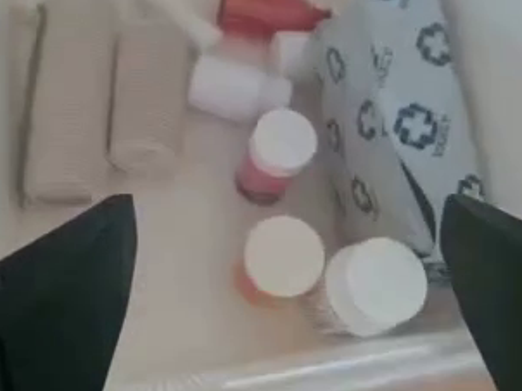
Input: Work out how far the cream bandage roll at (154, 54) is from the camera's viewpoint. I need it in cm.
Output: 39.6 centimetres.
Input: What's the actual width across the cream bandage roll at (154, 54)? I need it in cm.
Output: 4.8 centimetres.
Input: The cream bandage roll at (154, 54) — real length? I need it in cm.
Output: 10.9 centimetres.
